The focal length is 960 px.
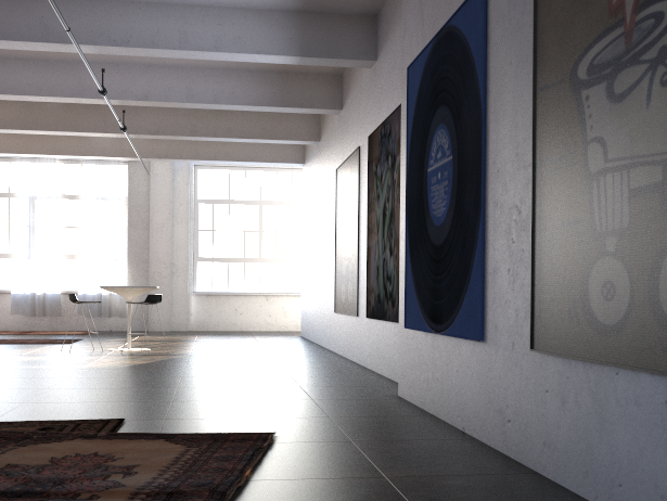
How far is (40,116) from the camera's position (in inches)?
632

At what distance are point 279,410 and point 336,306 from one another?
6.96 meters

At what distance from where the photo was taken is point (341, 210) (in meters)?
13.6

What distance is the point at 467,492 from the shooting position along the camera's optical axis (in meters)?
4.06

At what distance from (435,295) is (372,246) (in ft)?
13.7

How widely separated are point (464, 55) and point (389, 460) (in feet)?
8.65

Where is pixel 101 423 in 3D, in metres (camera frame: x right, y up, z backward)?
(-1.46, -1.10, -6.13)

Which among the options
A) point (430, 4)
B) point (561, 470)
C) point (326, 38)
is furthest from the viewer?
point (326, 38)

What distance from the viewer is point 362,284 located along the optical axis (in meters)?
11.6

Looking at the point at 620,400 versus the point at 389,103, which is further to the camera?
the point at 389,103

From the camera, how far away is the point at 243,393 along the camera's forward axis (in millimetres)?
8211

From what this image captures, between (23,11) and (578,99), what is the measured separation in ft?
25.7

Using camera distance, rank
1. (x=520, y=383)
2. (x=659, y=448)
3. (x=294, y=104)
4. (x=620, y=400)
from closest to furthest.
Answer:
1. (x=659, y=448)
2. (x=620, y=400)
3. (x=520, y=383)
4. (x=294, y=104)

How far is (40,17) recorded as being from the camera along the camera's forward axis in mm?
10413

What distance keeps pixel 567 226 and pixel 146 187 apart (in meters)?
18.3

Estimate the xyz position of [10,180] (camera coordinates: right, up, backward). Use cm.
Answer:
(-702, 151, -2149)

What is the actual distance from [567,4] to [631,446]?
1974 millimetres

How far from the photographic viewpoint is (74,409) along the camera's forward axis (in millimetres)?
7024

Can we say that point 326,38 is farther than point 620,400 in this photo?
Yes

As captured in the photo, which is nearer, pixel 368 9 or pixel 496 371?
pixel 496 371

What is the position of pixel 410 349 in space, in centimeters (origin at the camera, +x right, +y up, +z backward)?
(61, -79, -759)

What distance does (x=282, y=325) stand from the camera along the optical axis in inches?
871

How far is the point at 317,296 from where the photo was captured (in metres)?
16.7
